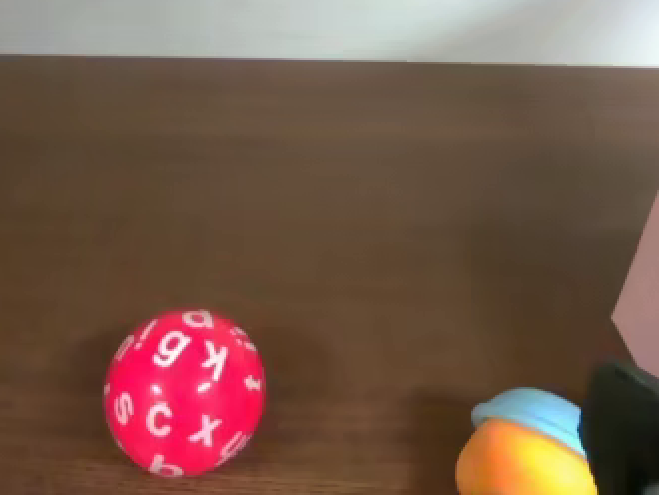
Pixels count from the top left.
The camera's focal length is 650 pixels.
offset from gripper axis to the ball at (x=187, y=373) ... left: 32mm, then down: 94mm
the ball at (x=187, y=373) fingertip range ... 143mm
